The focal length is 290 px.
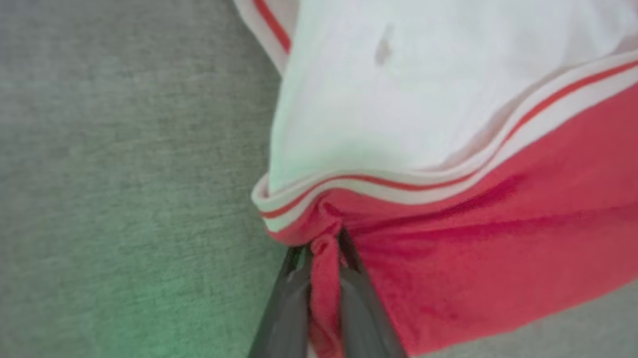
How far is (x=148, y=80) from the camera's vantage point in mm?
78

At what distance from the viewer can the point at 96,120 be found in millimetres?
77

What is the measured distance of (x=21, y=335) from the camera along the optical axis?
7.9 centimetres

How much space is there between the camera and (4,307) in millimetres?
78

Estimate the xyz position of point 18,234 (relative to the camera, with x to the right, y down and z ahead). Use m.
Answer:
(-0.081, 0.015, 0.077)

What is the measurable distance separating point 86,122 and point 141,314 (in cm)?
5.6

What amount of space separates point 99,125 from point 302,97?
0.05m

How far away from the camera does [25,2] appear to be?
0.235ft

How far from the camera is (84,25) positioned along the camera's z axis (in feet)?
0.24

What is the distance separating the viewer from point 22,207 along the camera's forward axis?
76 millimetres

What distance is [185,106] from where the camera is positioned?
0.08 meters

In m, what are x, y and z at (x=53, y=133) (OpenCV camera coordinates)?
(-0.070, -0.012, 0.076)

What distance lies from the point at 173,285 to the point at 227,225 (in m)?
0.02

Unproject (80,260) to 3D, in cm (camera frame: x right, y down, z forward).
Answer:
(-6.6, 2.2, 8.0)

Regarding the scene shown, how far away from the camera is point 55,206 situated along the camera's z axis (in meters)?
0.08

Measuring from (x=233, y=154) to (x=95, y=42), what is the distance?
0.04 m
